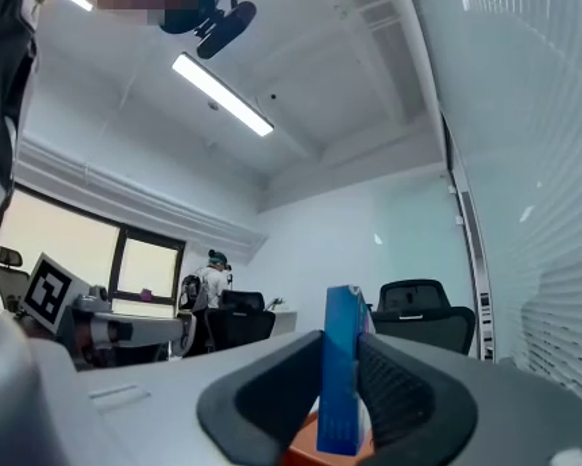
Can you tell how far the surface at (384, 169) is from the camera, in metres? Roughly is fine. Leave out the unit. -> 2.3
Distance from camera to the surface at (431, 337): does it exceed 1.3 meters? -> Nope
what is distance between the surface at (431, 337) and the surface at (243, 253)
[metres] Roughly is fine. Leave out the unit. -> 3.3
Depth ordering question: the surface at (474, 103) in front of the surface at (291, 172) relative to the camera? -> Yep
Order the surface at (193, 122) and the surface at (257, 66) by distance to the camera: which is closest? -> surface at (257, 66)
